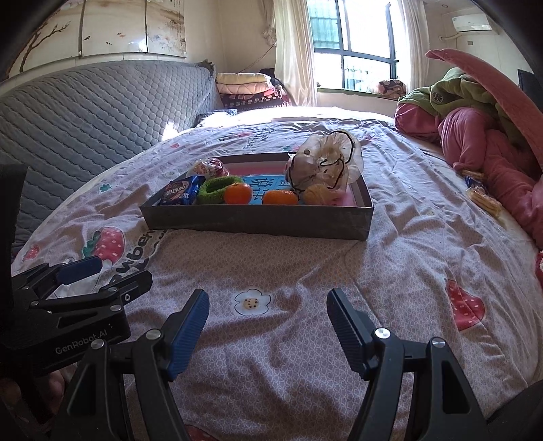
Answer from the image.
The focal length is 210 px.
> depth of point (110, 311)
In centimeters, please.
Roughly 8 centimeters
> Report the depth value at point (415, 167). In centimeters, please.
Roughly 38 centimeters
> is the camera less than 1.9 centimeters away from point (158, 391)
No
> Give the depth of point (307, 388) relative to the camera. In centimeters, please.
Roughly 10 centimeters
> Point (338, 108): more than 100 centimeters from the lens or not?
Yes
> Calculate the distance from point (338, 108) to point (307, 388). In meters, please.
Roughly 3.00 meters
